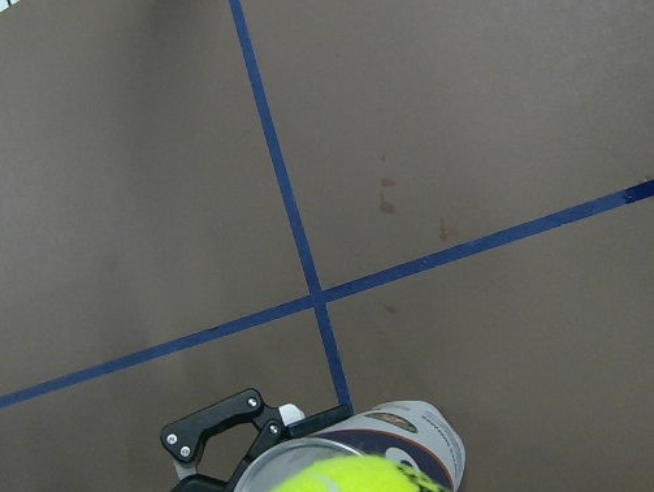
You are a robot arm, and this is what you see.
Question: Find the depth of the spot at <581, 20>.
Answer: 43.3 centimetres

Question: Length of the straight line joining the spot at <70, 393> and the spot at <375, 202>?
Answer: 31.7 centimetres

Question: What's the as-the-crow-flies distance from the spot at <148, 439> to the spot at <581, 20>?
Answer: 46.1 centimetres

